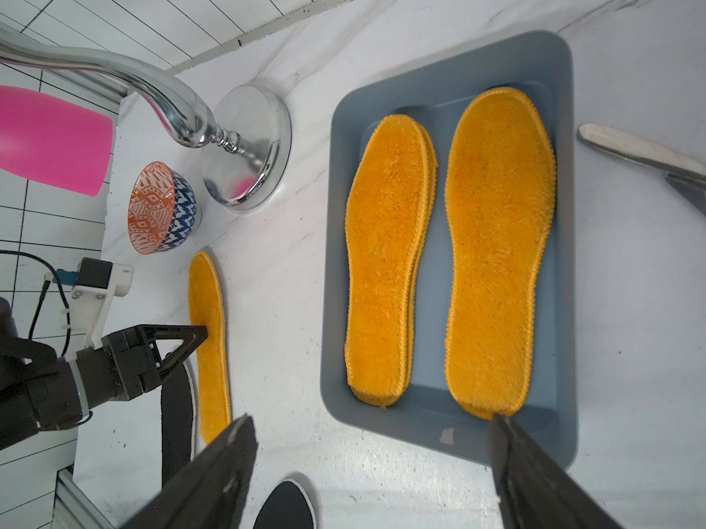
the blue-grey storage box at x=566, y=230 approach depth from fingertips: 12.3 cm
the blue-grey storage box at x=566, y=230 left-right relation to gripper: Right
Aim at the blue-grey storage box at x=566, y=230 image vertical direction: Up
